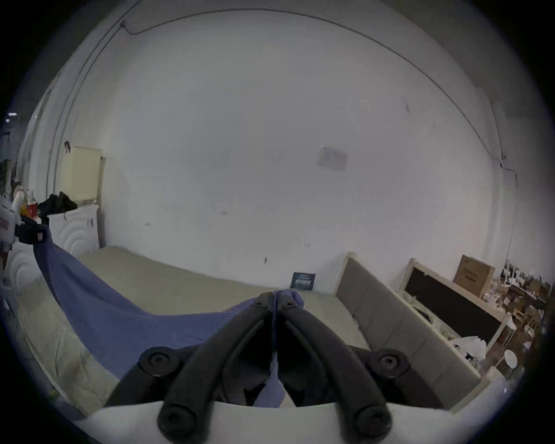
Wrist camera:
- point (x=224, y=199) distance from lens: 42 inches
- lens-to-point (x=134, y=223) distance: 41 inches
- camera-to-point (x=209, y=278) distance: 42 inches
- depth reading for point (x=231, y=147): 40 inches
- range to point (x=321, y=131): 41 inches
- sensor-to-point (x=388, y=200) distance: 46 inches
